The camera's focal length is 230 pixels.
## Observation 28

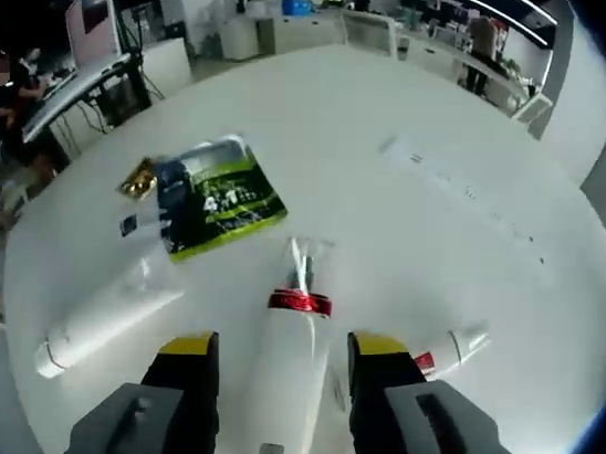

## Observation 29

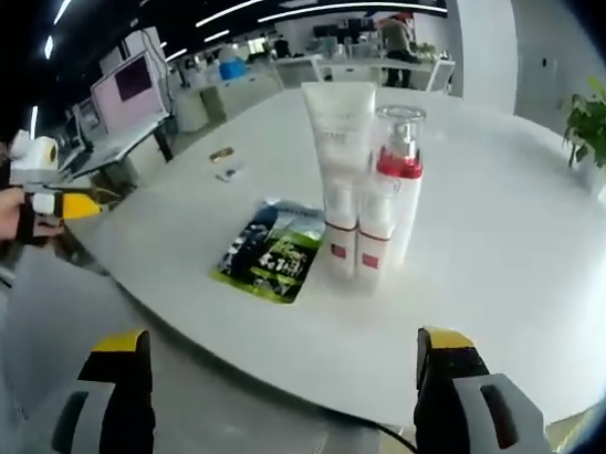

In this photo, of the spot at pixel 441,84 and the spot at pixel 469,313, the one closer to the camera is the spot at pixel 469,313.
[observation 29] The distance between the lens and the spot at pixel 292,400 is 170 mm.
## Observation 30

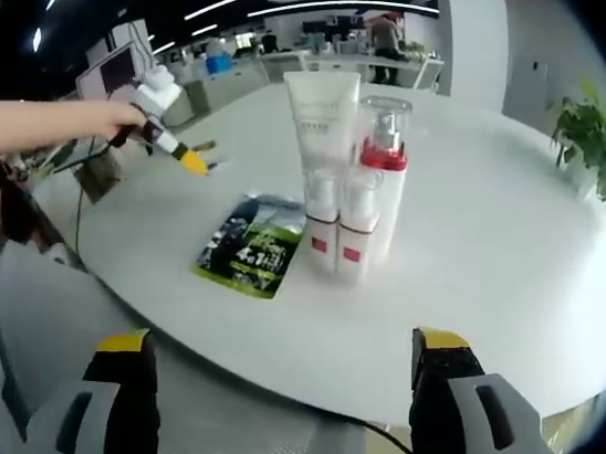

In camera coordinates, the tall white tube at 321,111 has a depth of 165 mm.
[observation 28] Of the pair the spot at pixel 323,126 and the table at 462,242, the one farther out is the spot at pixel 323,126.
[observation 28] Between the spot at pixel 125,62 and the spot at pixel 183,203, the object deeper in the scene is the spot at pixel 125,62.
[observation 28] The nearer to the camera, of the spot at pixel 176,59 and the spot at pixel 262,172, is the spot at pixel 262,172.
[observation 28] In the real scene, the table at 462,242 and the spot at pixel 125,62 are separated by 611 mm, point to point.
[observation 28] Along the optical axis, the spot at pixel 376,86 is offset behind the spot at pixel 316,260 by 227 mm.
